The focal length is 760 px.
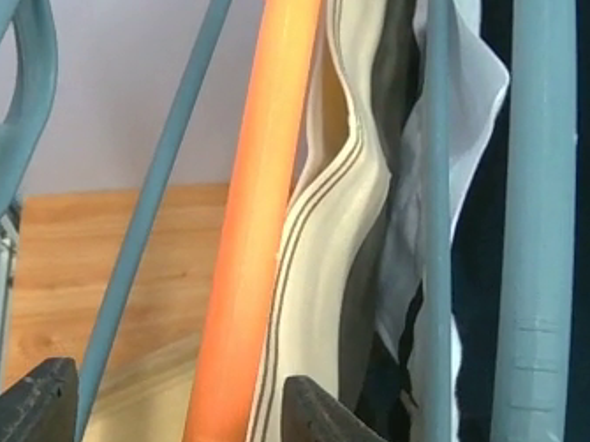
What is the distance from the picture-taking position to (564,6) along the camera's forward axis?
142 millimetres

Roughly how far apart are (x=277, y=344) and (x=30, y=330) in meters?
0.48

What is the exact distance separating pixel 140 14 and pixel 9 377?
318 mm

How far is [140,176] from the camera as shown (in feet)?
2.33

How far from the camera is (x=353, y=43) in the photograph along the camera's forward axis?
27.3 centimetres

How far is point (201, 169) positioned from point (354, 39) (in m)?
0.45

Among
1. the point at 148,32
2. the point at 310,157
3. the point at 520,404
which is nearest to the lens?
the point at 520,404

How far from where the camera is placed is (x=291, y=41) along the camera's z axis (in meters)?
0.14

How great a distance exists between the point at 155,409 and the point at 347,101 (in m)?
0.41

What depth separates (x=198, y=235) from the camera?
0.69 m

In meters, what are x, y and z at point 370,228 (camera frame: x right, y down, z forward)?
(0.023, 0.003, 0.252)

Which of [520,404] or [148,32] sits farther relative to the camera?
[148,32]

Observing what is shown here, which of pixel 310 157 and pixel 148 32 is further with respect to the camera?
pixel 148 32

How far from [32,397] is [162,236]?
1.904ft

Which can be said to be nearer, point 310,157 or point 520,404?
point 520,404

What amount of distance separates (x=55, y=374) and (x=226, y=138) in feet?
1.85

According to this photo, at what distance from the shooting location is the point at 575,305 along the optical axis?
0.53 m

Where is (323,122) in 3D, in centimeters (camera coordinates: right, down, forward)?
(0.8, -3.1, 25.1)

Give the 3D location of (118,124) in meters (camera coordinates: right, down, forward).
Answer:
(-0.154, -0.083, 0.651)

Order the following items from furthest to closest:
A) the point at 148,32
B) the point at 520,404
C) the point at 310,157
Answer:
the point at 148,32 > the point at 310,157 > the point at 520,404

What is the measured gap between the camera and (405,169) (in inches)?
10.51

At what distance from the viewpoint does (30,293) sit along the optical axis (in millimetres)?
661

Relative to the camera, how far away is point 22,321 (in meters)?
0.65
